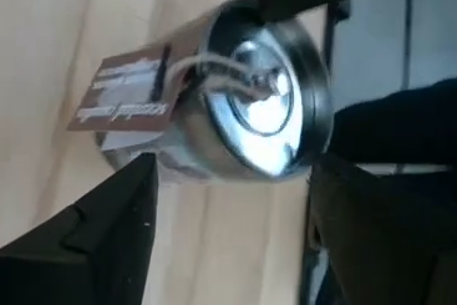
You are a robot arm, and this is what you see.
fingers to the brown paper label forward along the tool axis: 1.9 inches.
sideways offset of the brown paper label from fingertips: 1.4 inches left.
